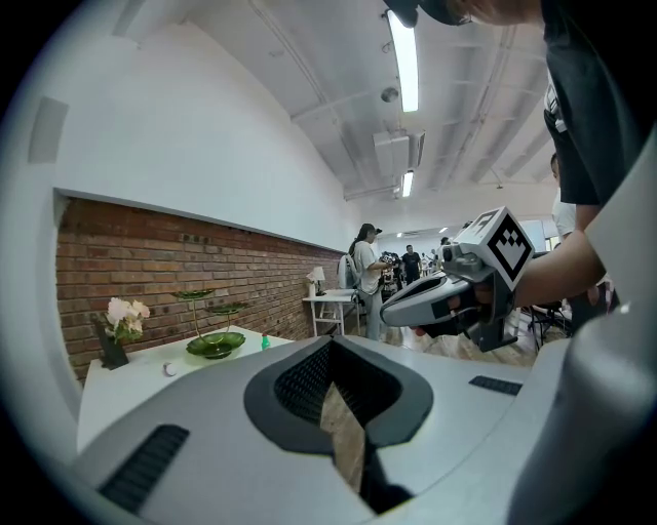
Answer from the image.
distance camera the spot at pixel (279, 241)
The spot at pixel (279, 241) sits about 1.554 m away.
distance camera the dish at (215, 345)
The dish at (215, 345) sits about 0.529 m away.
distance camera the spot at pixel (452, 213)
The spot at pixel (452, 213) sits about 3.793 m away.
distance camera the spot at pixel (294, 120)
The spot at pixel (294, 120) sits about 1.598 m away.
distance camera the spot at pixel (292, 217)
The spot at pixel (292, 217) sits about 1.549 m away.
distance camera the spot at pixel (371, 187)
The spot at pixel (371, 187) sits about 3.610 m away.
